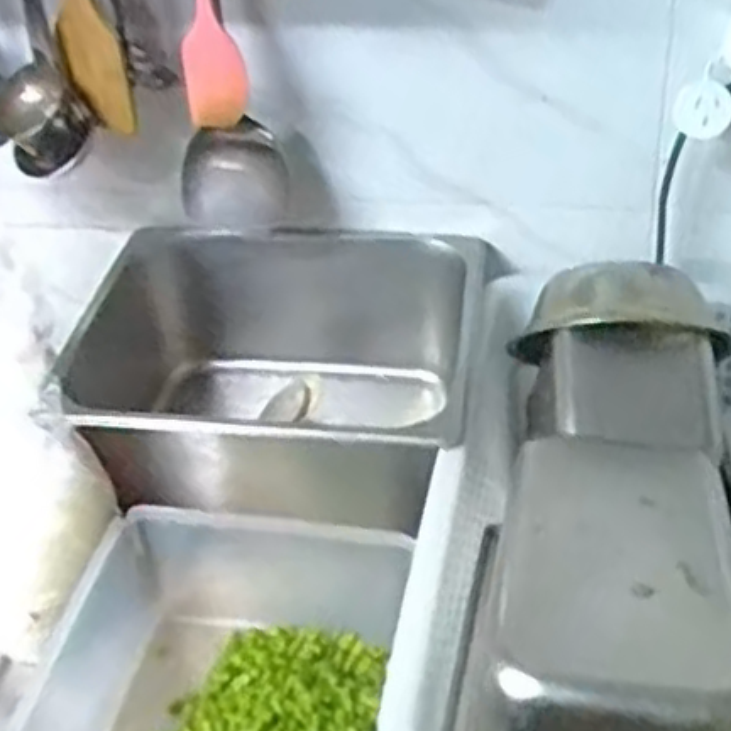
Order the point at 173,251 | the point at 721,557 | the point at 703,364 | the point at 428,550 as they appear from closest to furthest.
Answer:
the point at 721,557 → the point at 428,550 → the point at 703,364 → the point at 173,251

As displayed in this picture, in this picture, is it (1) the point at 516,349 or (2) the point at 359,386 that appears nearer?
(1) the point at 516,349

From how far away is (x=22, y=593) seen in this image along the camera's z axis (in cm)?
79.1

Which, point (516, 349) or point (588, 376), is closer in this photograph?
point (588, 376)

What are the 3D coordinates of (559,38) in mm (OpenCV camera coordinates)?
(155, -262, 847)

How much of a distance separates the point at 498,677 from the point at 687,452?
0.955 ft

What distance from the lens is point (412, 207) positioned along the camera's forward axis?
0.983 meters

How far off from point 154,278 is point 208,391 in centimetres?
13.1

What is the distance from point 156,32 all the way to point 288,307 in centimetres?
30.0

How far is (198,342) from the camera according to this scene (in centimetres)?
107.0

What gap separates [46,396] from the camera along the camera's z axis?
81.1 cm

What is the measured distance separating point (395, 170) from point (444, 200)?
0.055 metres

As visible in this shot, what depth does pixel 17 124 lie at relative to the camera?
2.751 ft

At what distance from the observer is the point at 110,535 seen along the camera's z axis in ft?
2.495

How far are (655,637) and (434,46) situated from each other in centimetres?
52.1

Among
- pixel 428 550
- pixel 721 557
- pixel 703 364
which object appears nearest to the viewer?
pixel 721 557

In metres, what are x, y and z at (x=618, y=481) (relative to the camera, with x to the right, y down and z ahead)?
(0.152, 0.069, 0.656)

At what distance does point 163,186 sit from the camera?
973 mm

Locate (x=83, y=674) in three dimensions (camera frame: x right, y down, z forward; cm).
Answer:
(-21.0, 22.9, 82.7)

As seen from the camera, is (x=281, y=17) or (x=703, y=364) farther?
(x=281, y=17)

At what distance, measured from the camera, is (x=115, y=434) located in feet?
2.659

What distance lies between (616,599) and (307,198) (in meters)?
0.535

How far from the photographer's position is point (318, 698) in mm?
754
